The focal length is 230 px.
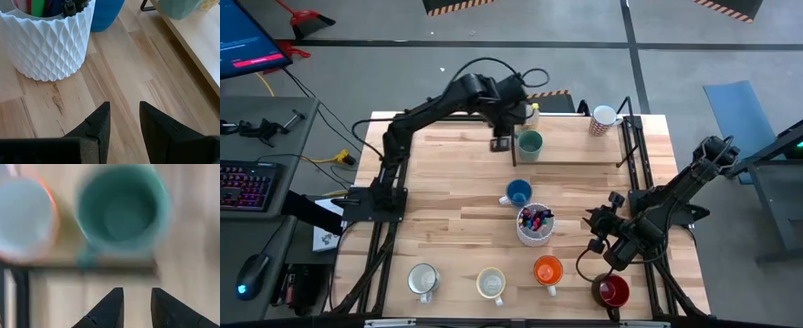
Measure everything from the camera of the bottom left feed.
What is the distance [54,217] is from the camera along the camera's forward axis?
21.3 cm

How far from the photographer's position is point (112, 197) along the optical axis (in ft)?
0.944

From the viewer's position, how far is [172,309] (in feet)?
0.257

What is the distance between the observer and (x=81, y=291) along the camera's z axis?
0.360 metres

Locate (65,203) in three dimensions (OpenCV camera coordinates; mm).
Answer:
(-62, -60, 323)

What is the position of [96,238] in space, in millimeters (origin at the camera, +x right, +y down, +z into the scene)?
(-13, -8, 226)

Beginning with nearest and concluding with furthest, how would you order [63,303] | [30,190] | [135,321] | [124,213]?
[30,190]
[124,213]
[135,321]
[63,303]

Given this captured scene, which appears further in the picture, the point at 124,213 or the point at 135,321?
the point at 135,321

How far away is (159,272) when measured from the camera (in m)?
0.337

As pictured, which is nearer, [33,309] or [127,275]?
[127,275]

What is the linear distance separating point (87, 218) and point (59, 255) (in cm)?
10.1

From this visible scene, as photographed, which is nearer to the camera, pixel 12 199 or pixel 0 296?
pixel 12 199

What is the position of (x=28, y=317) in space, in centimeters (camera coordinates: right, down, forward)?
(-13.3, 11.8, 36.8)

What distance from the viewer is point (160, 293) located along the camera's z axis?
0.096 meters

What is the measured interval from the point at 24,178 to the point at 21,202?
0.073 feet

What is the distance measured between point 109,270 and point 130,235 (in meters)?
0.078

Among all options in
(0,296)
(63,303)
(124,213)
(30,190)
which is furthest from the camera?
(0,296)

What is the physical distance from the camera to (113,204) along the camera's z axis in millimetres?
306

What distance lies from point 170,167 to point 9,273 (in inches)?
12.06

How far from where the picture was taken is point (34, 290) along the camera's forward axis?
374 millimetres

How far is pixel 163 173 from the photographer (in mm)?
344

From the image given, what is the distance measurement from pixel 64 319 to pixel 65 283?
0.059m

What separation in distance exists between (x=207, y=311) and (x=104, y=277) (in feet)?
0.534
